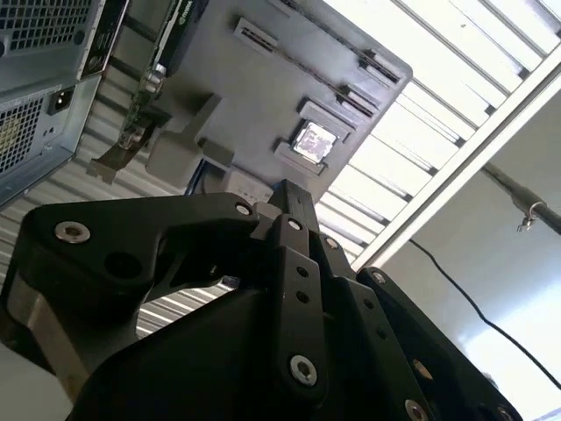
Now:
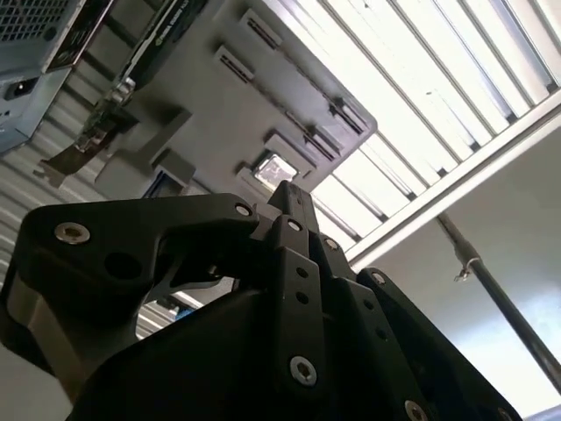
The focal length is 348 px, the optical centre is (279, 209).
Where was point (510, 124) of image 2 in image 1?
[560, 40]
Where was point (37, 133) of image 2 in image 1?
[79, 148]
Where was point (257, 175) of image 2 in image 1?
[296, 148]
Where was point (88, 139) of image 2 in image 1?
[129, 135]
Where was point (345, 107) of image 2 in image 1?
[377, 56]
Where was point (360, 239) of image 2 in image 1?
[411, 198]
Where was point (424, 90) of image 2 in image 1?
[458, 23]
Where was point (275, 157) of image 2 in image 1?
[312, 125]
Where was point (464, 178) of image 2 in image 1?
[514, 113]
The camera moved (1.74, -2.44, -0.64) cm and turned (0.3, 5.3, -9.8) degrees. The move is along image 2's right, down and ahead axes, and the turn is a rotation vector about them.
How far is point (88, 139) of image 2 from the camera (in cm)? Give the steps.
Match in image 1: (129, 135)
Lens distortion: small
Without the rotation = (129, 135) rotated by (-0.3, -5.3, 9.8) degrees = (105, 105)
Shift in y = 105 - 139 = -34 px
Pixels from centre = 105 - 209 = -104 px
Depth = (focal length * move down - pixels from centre * move ahead) / shift = (348 * (-2.44) - (-104) * (-0.64)) / (-34) = (-849.12 - 66.56) / (-34) = -915.68 / (-34) = 26.9 cm
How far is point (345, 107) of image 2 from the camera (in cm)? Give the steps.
Match in image 1: (377, 56)
Lens distortion: small
Without the rotation = (377, 56) rotated by (-0.3, -5.3, 9.8) degrees = (367, 78)
Shift in y = 78 - 107 = -29 px
Pixels from centre = 78 - 209 = -131 px
Depth = (focal length * move down - pixels from centre * move ahead) / shift = (348 * (-2.44) - (-131) * (-0.64)) / (-29) = (-849.12 - 83.84) / (-29) = -932.96 / (-29) = 32.2 cm
